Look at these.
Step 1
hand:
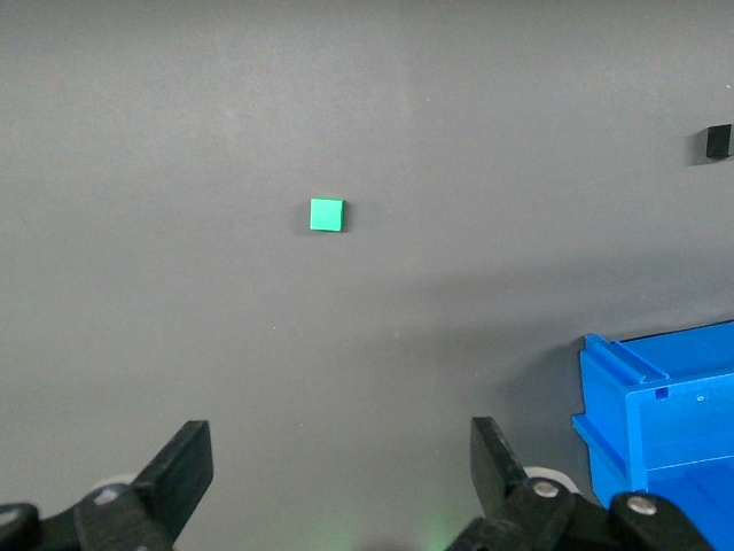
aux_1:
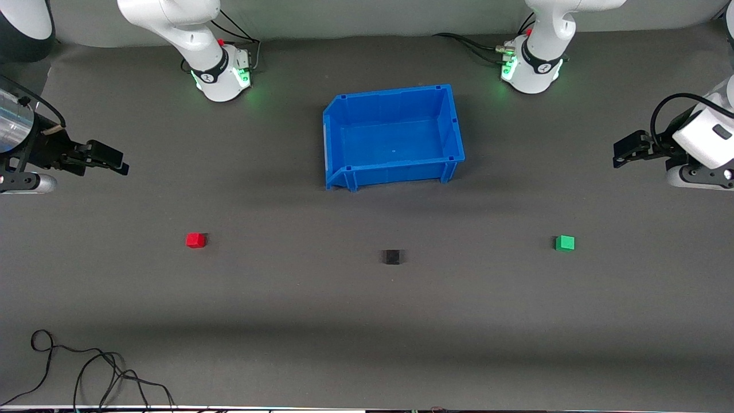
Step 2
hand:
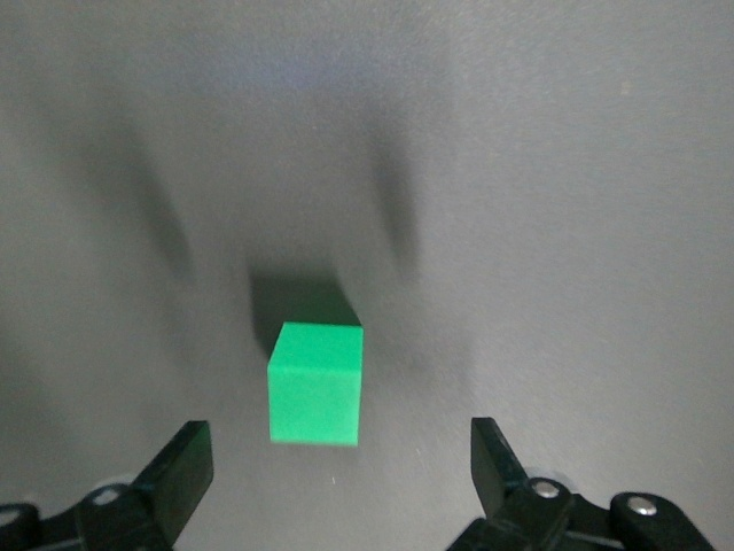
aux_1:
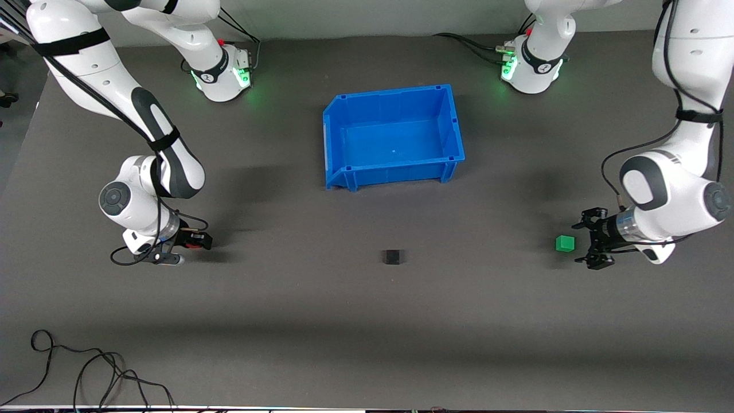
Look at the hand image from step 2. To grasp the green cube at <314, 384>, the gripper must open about 35 mm.
